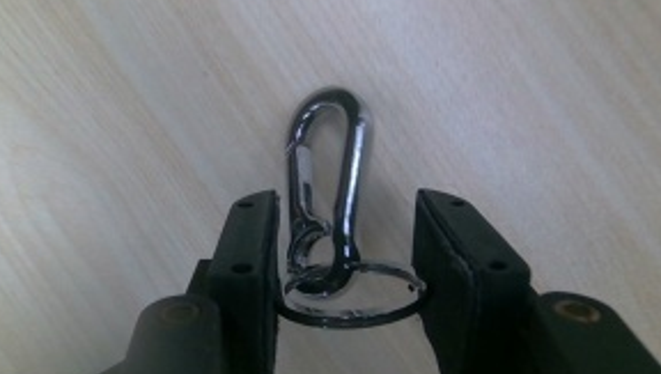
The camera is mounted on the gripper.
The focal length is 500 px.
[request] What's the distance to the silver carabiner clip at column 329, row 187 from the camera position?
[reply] 12.5 cm
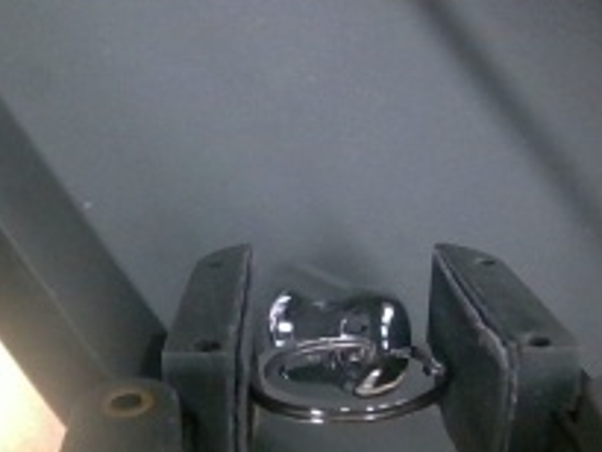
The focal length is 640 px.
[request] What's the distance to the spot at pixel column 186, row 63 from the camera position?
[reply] 14.4 cm
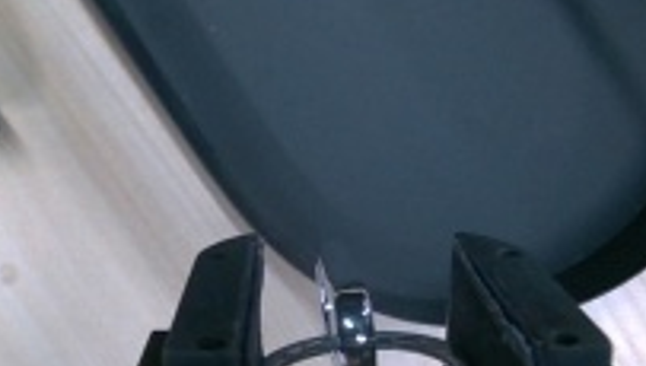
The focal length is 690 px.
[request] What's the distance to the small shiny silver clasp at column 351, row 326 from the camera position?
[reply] 10.0 cm
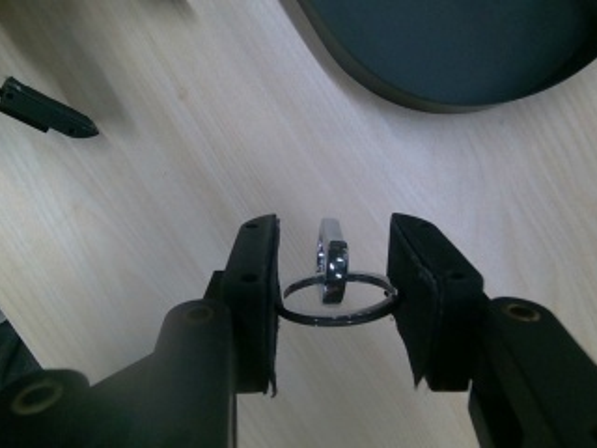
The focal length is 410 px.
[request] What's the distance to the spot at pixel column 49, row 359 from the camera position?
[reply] 22.6 cm
